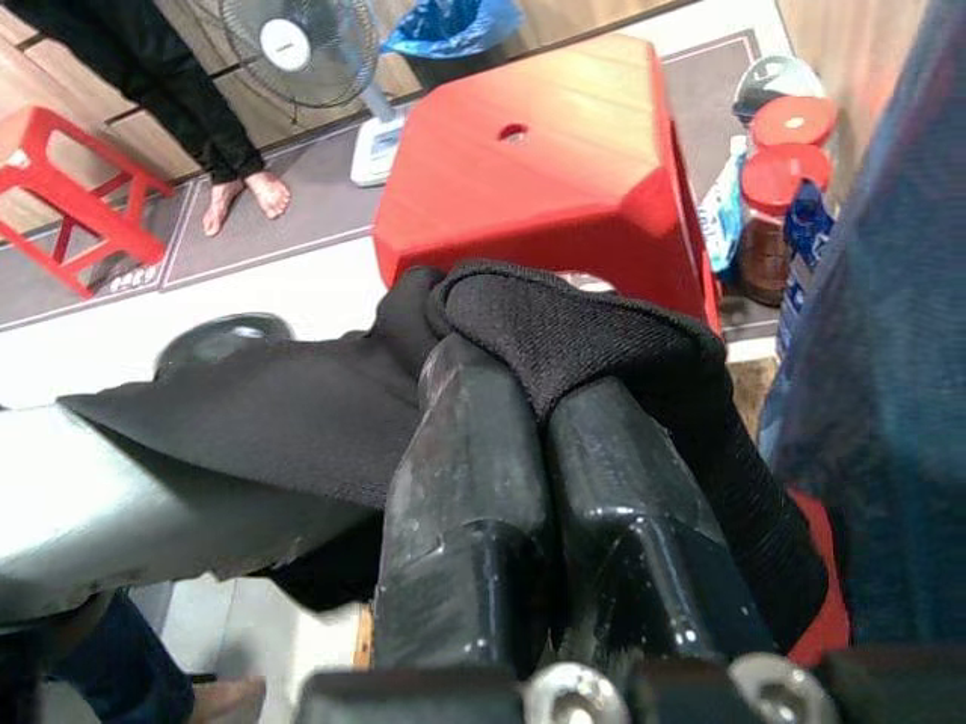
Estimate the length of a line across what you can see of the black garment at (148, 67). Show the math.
Real size ≈ 17.3 cm
Opposite edges: (125, 95), (177, 34)
Size in pixels = √((177 − 125)² + (95 − 34)²) = 80 px
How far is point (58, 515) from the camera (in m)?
0.196
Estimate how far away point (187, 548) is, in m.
0.209
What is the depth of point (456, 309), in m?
0.088
